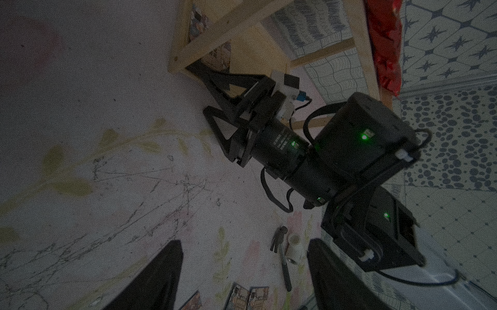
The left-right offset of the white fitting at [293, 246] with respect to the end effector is 12.6 centimeters right.
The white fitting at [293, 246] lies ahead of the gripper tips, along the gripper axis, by 23.7 centimeters.
